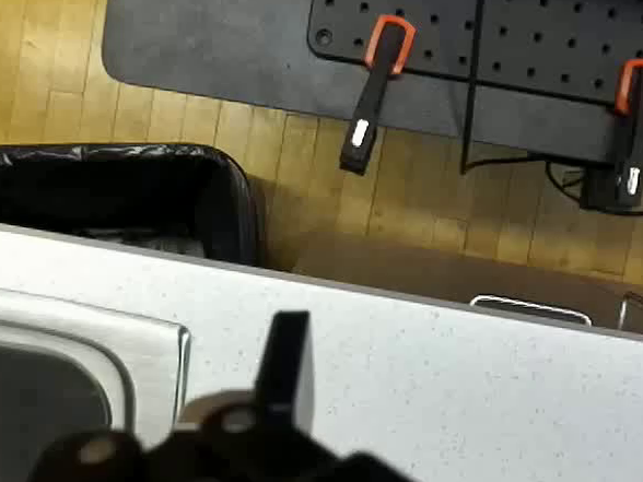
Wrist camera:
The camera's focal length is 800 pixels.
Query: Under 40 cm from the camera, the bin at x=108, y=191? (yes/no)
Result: no
